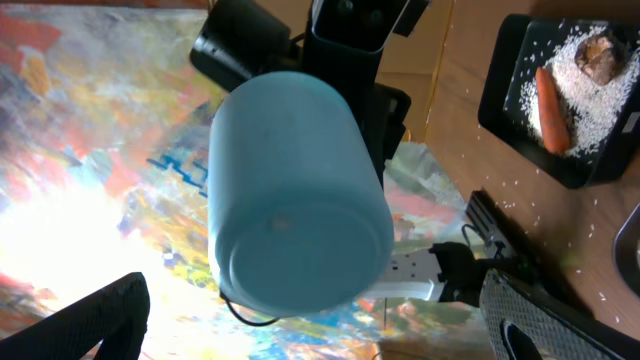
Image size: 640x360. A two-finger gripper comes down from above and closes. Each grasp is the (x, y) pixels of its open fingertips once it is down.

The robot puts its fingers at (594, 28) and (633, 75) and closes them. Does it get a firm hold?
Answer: Yes

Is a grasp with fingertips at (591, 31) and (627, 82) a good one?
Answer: Yes

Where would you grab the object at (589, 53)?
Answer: [[584, 79], [629, 35]]

